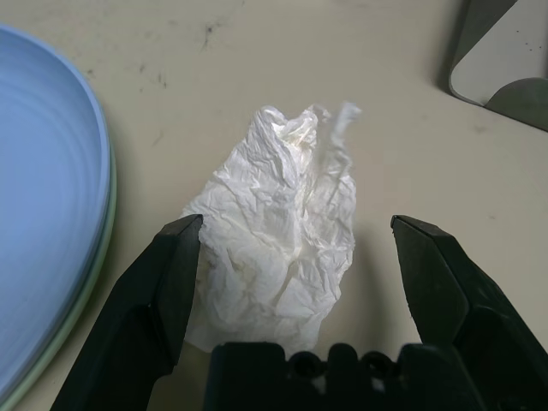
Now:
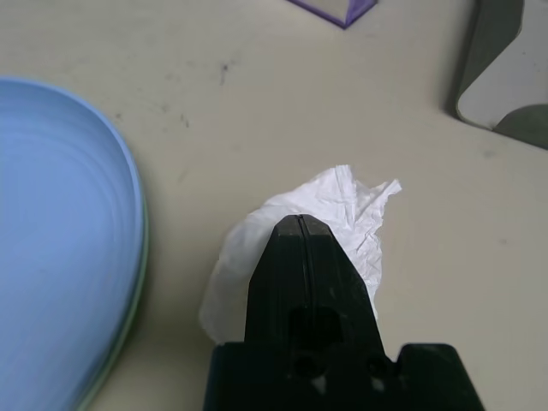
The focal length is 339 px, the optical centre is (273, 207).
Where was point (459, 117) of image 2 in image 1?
[451, 92]
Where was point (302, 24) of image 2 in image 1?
out of view
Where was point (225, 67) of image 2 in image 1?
[209, 29]
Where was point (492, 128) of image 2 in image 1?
[484, 104]
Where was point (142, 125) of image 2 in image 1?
[116, 84]
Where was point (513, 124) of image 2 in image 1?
[506, 101]
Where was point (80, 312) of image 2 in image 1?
[36, 276]
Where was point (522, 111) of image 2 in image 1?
[516, 87]
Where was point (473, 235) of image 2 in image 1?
[460, 211]
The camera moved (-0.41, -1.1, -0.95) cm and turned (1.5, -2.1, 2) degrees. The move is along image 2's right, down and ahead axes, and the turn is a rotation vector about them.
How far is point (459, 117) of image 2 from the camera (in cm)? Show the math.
Match in image 1: (451, 92)
Lens distortion: small
With the camera's turn undone = (451, 92) rotated by (-1.5, 2.1, -2) degrees = (461, 93)
Disparity in y = 93 - 117 = -24 px
Pixels from centre = 93 - 207 = -114 px
Depth = (focal length * move down - pixels from centre * move ahead) / disparity = (339 * (-1.1) - (-114) * (-0.95)) / (-24) = (-372.9 - 108.3) / (-24) = -481.2 / (-24) = 20.1 cm
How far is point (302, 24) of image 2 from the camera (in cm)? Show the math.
Match in image 1: out of view, so can't triangulate
Depth by eye ~ 24.0 cm
